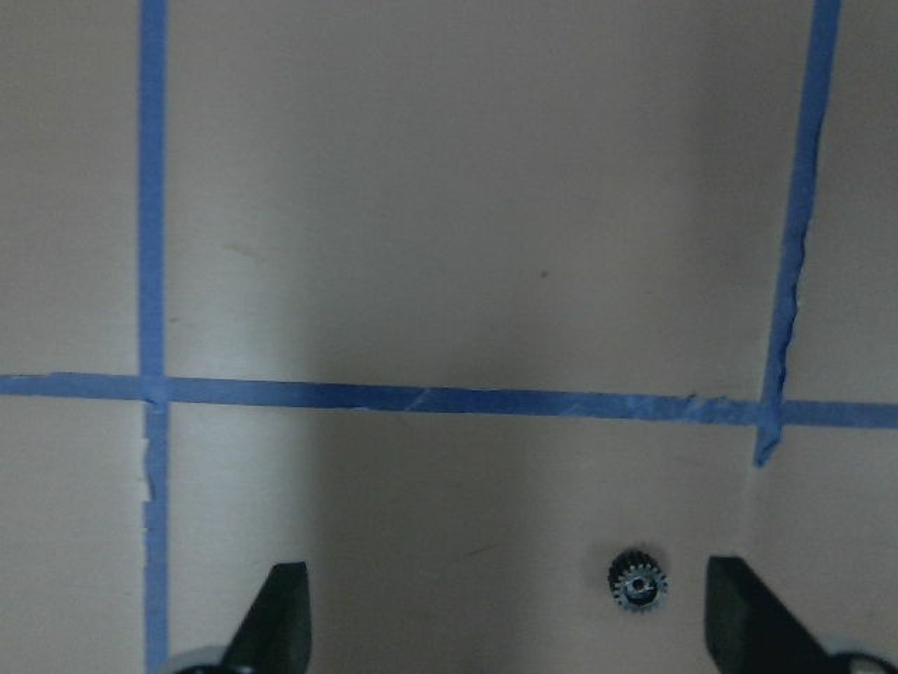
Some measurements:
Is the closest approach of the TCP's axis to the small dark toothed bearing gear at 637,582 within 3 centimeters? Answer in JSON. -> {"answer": false}
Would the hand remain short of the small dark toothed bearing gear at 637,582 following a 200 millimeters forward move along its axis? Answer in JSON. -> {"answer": false}
